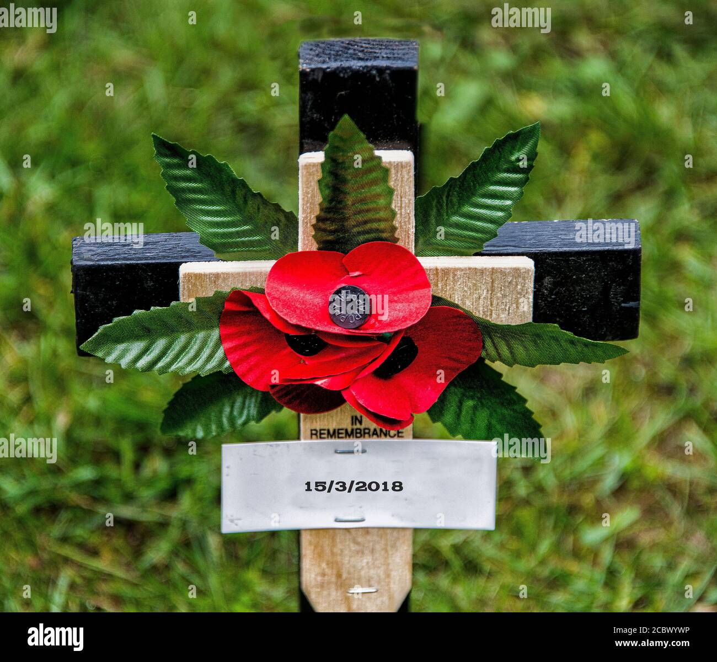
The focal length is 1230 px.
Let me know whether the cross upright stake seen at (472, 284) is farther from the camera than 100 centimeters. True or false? false
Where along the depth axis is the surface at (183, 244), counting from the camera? 46.1 centimeters
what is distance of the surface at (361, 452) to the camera 45.1 centimeters
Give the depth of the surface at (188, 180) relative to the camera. 42.2 centimeters
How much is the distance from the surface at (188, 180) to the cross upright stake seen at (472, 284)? 10.5 centimeters
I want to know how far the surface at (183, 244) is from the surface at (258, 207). 4.4 centimeters
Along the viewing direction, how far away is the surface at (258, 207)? 43.0 centimeters
